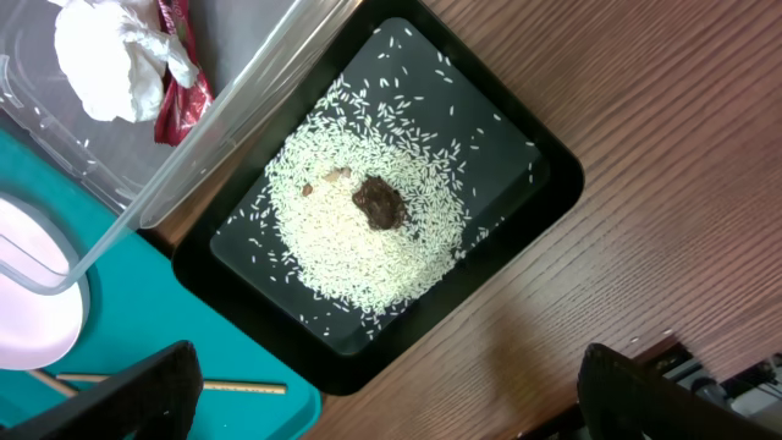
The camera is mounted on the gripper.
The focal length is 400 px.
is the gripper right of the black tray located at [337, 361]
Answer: yes
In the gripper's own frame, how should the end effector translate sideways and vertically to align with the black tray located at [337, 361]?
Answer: left 4.7 centimetres, down 20.0 centimetres
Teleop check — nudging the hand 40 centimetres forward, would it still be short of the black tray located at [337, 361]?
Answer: no
